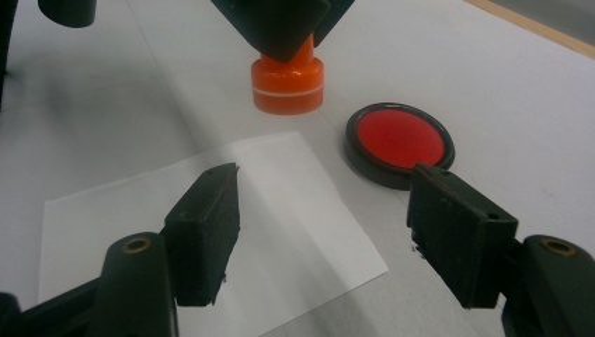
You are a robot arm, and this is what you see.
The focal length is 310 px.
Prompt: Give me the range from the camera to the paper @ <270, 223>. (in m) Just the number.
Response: 0.160

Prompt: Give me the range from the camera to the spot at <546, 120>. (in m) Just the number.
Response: 0.234

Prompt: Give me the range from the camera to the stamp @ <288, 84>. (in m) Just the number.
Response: 0.096

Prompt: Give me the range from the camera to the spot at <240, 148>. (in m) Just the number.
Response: 0.195

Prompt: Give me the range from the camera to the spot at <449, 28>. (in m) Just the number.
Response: 0.334

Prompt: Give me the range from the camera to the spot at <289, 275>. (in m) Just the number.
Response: 0.143

